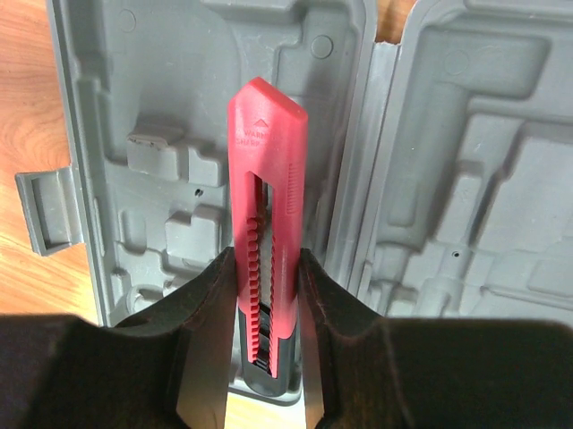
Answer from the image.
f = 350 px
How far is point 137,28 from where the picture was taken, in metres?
Maybe 0.145 metres.
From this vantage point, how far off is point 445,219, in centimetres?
About 13.5 centimetres.
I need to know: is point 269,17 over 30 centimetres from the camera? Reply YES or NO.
NO.
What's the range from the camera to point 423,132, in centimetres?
Roughly 12.9 centimetres from the viewpoint.
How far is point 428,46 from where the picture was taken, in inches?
It's about 4.7 inches away.
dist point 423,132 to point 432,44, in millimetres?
Looks like 30 millimetres.
